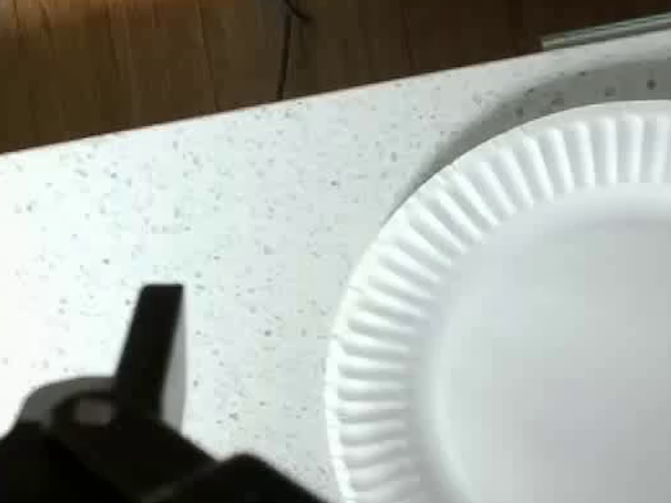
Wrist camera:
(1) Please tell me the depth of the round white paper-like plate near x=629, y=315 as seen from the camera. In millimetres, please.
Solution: Roughly 362 mm.
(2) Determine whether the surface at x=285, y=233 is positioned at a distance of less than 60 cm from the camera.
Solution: yes
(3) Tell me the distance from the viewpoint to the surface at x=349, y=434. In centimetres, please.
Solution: Depth: 38.3 cm.
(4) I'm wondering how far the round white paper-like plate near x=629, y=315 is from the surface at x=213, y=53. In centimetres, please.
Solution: Just about 104.0 cm.
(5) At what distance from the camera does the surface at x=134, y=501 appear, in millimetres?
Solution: Looks like 97 mm.
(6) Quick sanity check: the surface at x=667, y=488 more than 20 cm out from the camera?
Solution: yes
